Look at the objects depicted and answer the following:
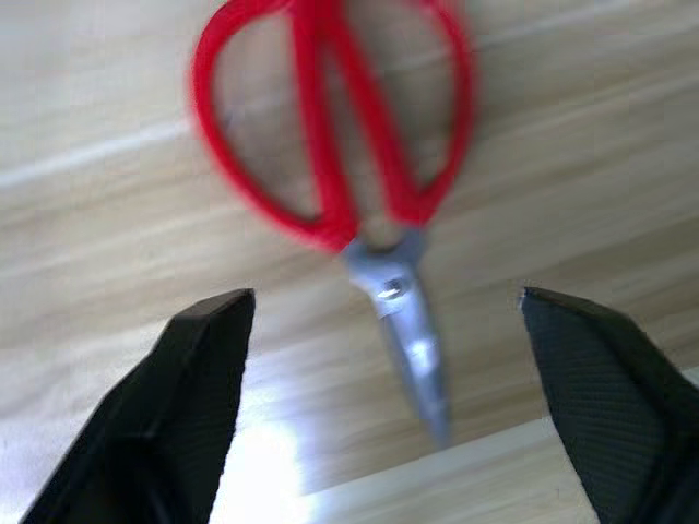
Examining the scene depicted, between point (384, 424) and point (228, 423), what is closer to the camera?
point (228, 423)

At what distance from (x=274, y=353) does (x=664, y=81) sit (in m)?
0.17

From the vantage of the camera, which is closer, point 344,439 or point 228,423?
point 228,423

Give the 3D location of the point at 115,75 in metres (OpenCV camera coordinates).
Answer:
(-0.078, -0.063, 0.143)

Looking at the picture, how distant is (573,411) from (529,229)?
3.52 inches

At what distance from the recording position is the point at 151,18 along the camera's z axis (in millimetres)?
141

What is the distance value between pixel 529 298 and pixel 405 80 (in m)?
0.09

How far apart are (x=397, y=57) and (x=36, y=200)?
0.13 metres

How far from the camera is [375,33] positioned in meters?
0.15

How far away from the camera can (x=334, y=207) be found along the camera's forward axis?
0.15 m

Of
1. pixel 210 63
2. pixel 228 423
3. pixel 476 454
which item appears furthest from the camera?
pixel 476 454

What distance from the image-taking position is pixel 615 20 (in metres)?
0.15

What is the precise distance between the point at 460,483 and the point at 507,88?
153 mm

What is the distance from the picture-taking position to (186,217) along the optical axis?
0.15 meters

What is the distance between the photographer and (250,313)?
3.99 inches

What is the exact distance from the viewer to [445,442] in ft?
0.55

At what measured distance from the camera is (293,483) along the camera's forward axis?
0.543 feet

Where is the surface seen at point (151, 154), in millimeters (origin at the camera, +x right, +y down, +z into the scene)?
(-67, -38, 147)

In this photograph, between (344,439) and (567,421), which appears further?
(344,439)

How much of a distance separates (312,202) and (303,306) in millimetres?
37

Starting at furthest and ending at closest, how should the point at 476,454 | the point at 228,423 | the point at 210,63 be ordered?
the point at 476,454 > the point at 210,63 > the point at 228,423

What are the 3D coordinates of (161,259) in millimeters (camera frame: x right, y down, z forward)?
(-66, -2, 151)

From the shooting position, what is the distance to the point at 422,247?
0.16m
